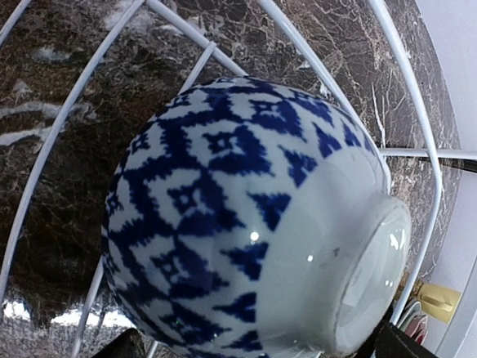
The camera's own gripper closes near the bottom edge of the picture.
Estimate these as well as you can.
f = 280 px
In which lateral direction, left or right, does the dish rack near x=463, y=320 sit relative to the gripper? right
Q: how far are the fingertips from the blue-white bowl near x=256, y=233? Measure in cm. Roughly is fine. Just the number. 6
